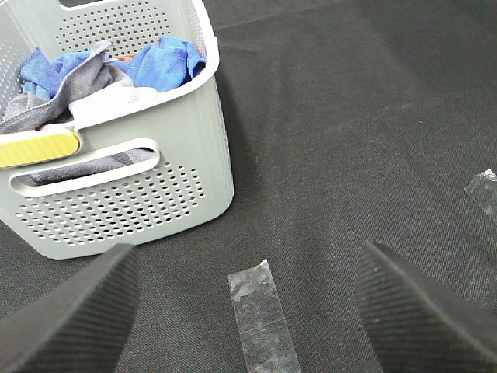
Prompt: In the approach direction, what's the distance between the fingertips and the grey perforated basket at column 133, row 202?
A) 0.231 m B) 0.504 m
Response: A

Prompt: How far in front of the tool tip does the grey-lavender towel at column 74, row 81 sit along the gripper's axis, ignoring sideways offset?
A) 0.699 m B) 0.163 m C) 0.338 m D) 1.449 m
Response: C

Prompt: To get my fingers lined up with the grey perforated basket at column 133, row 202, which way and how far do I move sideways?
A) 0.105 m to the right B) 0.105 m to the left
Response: B

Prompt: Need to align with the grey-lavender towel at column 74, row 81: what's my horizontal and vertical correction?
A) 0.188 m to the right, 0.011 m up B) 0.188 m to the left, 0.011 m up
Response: B

